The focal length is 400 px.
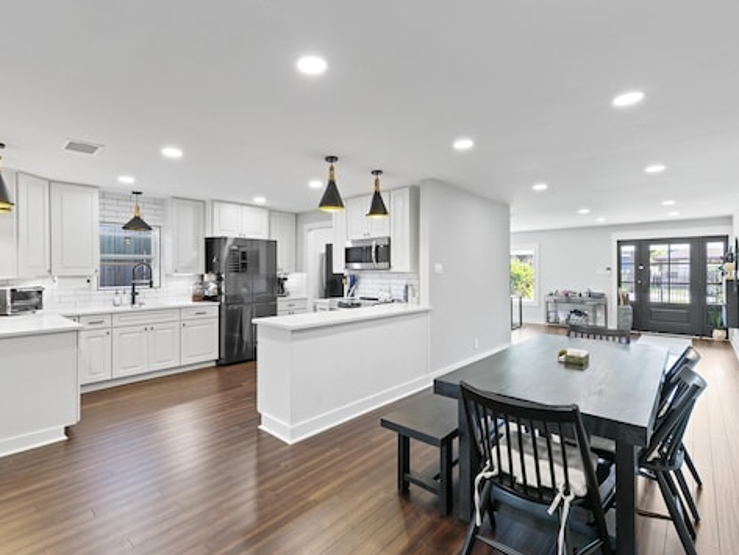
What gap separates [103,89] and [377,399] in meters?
3.29

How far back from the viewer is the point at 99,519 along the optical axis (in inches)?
84.6

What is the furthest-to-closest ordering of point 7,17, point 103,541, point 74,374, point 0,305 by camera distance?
point 0,305 → point 74,374 → point 103,541 → point 7,17

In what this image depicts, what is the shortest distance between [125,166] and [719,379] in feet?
23.6

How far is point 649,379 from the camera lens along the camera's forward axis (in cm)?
235

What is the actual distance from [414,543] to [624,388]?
1.32 metres

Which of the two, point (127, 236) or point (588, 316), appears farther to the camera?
point (588, 316)

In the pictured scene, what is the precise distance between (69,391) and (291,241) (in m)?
4.27

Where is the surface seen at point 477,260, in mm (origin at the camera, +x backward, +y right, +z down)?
(-5743, 1477, -248)

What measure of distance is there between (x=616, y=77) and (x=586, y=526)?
7.45ft

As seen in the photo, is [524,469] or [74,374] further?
[74,374]

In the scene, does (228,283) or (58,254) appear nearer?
(58,254)

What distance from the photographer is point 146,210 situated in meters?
5.44

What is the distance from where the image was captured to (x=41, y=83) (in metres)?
2.09

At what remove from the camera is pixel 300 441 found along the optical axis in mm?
3177

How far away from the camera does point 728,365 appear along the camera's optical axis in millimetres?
5982

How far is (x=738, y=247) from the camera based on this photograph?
7.03 m

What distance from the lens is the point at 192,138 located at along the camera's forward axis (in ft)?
10.1

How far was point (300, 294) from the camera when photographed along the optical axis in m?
7.08

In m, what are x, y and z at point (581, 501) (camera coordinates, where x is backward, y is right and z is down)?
(-1.72, 0.85, 0.90)

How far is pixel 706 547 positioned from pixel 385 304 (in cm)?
337

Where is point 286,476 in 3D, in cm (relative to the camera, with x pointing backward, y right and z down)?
(-266, -56, 130)

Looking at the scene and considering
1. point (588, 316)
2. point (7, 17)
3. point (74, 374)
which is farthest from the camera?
point (588, 316)
